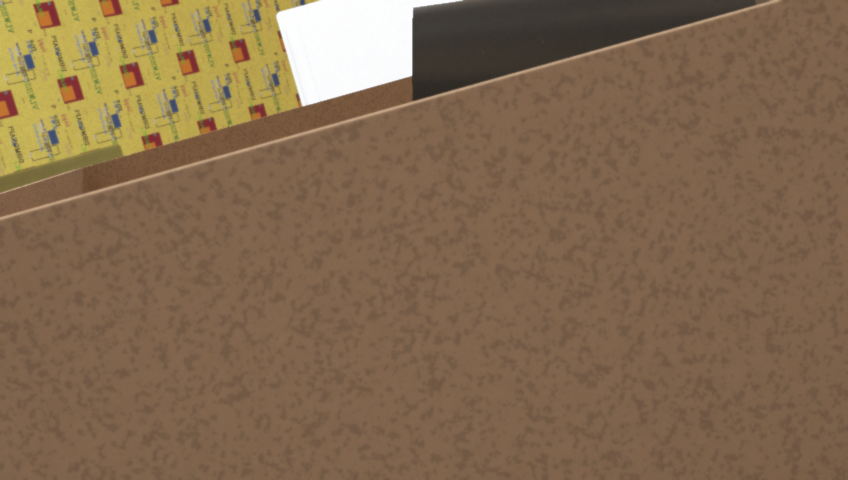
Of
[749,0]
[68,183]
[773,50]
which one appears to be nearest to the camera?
[773,50]

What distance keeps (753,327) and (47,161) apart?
12.652ft

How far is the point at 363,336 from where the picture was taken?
0.414 feet

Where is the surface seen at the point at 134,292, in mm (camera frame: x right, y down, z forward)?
(-29, 5, 124)

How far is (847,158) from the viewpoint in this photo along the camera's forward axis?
0.128 metres

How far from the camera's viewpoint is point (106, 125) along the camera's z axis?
12.977 feet

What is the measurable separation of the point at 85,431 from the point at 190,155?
37.3 cm

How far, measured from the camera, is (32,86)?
12.389 feet

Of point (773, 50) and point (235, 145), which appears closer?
point (773, 50)

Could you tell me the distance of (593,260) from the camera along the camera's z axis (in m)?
0.127

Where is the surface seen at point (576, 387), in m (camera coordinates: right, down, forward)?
(0.016, 0.015, 0.129)

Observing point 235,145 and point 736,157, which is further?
point 235,145

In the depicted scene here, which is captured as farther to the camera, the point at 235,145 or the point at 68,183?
the point at 235,145

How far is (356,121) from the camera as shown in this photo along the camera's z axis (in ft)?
0.405

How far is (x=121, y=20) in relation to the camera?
404.0 cm

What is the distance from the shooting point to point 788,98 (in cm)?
12.6

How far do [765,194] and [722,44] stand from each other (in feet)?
0.053

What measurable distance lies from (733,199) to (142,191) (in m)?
0.060

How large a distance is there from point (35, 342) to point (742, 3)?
273 mm

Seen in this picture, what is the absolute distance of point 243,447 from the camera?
0.127m

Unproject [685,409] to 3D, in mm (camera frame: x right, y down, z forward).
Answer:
(28, 18, 130)

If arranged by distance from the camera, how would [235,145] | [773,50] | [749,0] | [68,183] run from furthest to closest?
[235,145]
[68,183]
[749,0]
[773,50]
